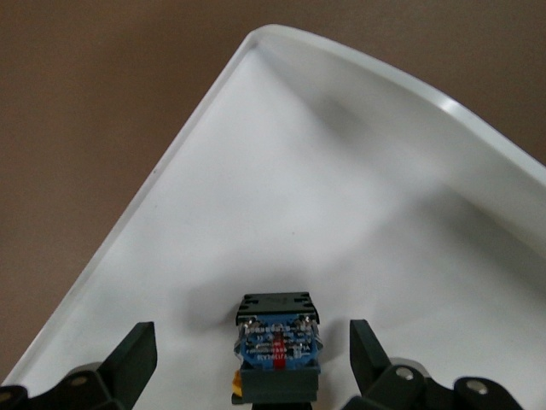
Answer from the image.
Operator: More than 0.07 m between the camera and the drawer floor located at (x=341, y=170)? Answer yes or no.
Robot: yes
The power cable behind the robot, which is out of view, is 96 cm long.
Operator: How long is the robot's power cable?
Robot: The power cable is 96 cm long.
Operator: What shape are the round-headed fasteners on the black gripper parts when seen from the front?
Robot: Roughly circular
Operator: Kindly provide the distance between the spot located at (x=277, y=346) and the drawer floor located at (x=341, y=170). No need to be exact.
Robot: ~0.09 m
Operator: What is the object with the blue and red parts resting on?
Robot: It is on the smooth white floor of a tray-like container with raised edges.
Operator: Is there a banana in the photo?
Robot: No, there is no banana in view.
